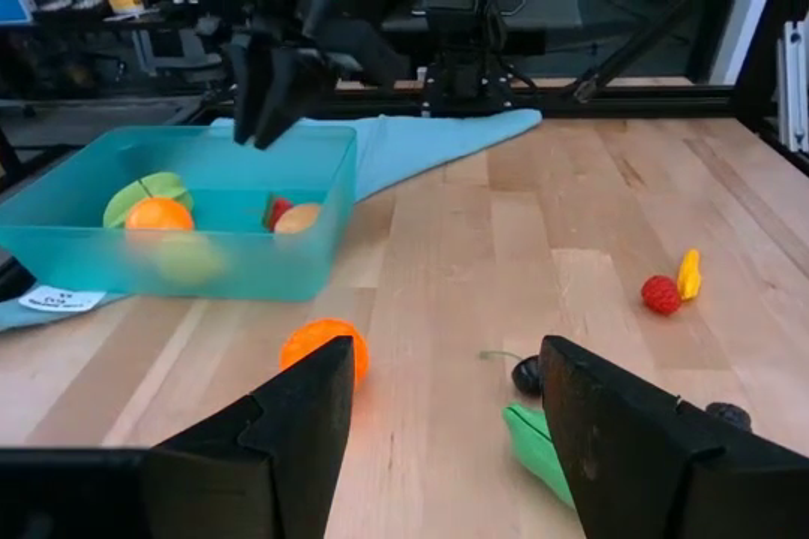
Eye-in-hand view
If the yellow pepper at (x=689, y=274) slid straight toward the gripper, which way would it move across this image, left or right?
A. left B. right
A.

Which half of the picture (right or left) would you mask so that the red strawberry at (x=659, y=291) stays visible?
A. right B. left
B.

